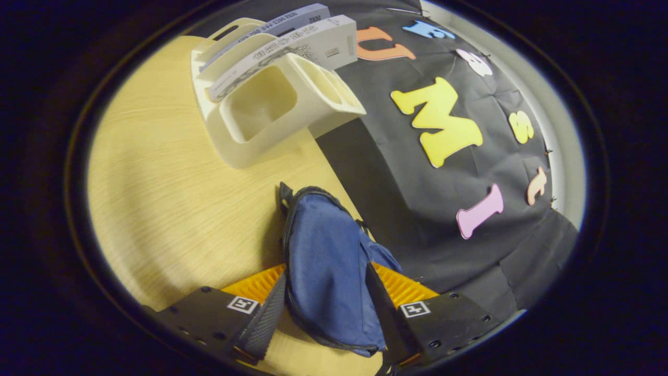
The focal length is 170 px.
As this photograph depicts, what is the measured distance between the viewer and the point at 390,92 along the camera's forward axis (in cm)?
49.2

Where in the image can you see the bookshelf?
[261,104]

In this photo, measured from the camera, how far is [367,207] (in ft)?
2.079

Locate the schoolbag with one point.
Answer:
(326, 239)

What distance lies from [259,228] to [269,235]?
0.66 inches

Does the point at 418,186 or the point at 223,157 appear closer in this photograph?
the point at 223,157

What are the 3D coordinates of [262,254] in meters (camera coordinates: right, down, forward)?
(-0.084, 0.082, 0.168)

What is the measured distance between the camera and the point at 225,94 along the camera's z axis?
15.6 centimetres

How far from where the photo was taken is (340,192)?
57.0 centimetres

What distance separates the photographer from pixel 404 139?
53.3 centimetres

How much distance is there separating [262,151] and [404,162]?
1.659ft

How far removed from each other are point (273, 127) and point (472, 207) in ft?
2.469

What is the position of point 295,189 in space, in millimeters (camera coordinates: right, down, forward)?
(-76, -6, 308)

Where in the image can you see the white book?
(292, 49)

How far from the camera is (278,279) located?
4.14 inches

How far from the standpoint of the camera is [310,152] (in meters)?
0.491

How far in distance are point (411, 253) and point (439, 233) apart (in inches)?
6.44

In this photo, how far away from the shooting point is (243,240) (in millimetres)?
155

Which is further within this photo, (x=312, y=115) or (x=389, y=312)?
(x=312, y=115)
